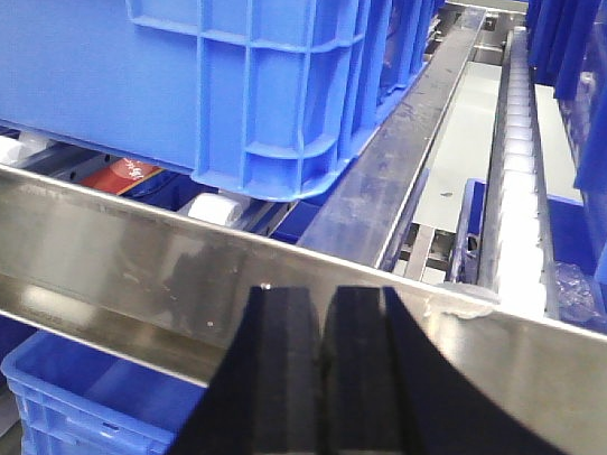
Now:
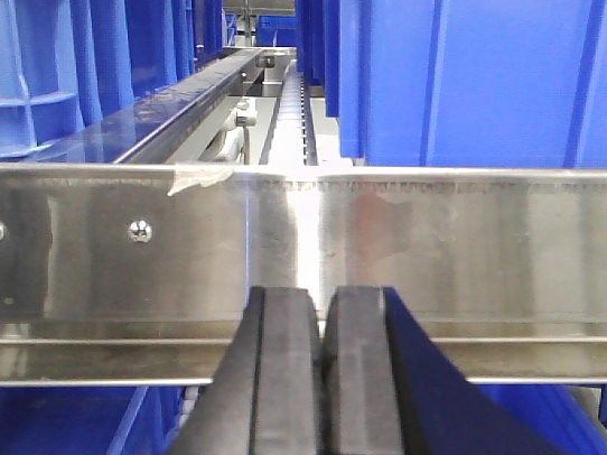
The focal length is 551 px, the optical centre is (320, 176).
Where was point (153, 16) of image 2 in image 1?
[403, 18]
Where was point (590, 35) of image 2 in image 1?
out of view
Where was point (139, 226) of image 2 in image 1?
hidden
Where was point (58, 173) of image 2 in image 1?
[328, 261]
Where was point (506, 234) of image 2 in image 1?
out of view
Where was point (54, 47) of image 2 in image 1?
[327, 94]
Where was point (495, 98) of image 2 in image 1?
out of view
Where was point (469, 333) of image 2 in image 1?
out of view
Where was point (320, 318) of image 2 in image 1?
hidden
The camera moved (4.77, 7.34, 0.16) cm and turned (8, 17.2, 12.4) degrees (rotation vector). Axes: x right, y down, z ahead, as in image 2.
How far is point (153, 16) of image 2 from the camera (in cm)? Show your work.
Match in image 1: (403, 18)
Lens distortion: small
Without the rotation = (403, 18) rotated by (-8, -17.2, -12.4) degrees = (210, 102)
Shift in y = 102 - 16 = 86 px
Pixels from centre = 102 - 176 = -74 px
Depth = (focal length * move down - pixels from centre * move ahead) / shift = (551 * 7.34 - (-74) * 0.16) / 86 = (4044.34 - (-11.84)) / 86 = 4056.18 / 86 = 47.2 cm
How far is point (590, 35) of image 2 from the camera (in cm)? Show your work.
Match in image 1: out of view, so can't triangulate
Depth ~ 23.5 cm
